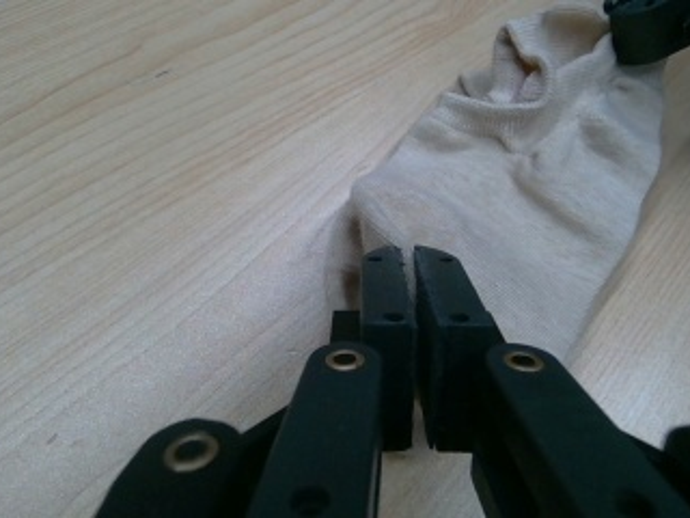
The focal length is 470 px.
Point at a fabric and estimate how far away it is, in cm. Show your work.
Location: (509, 184)
Edge pixels: (413, 129), (638, 224)
Apparent size = √((638 - 413)² + (224 - 129)²) = 244 px
Physical size ≈ 8.9 cm
Depth = focal length · physical size / apparent size = 470 · 8.9 / 244 = 17.1 cm
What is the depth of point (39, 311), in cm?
14.2
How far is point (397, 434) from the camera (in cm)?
7.9
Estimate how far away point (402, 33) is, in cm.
22.3
